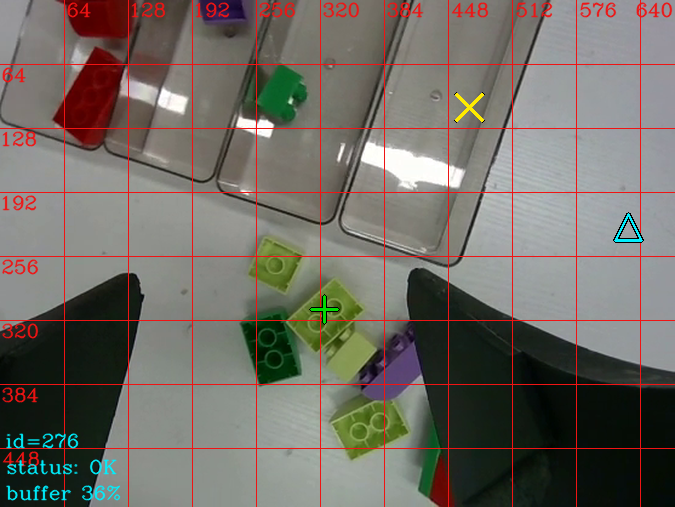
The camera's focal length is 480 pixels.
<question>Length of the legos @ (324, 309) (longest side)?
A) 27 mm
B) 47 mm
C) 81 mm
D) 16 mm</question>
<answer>B) 47 mm</answer>
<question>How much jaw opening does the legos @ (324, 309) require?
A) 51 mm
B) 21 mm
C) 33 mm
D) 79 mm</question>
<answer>C) 33 mm</answer>
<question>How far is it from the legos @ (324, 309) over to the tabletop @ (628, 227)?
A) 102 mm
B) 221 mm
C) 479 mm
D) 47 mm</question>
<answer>B) 221 mm</answer>
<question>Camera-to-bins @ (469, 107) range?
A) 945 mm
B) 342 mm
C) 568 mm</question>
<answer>B) 342 mm</answer>
